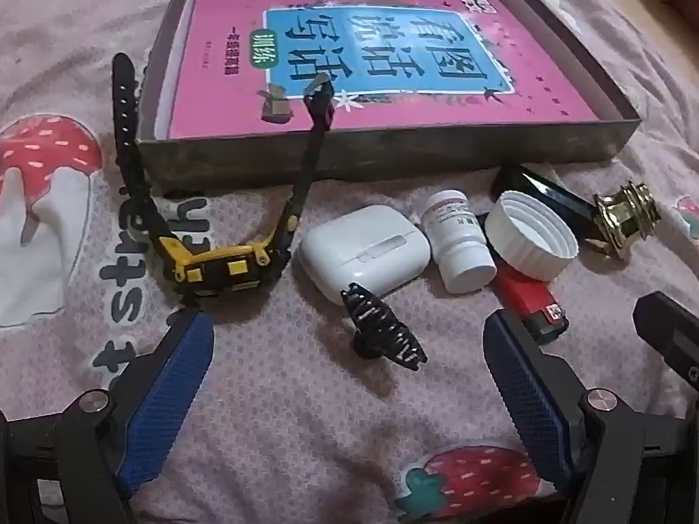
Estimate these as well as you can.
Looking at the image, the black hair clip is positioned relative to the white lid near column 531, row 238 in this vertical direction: down.
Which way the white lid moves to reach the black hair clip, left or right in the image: left.
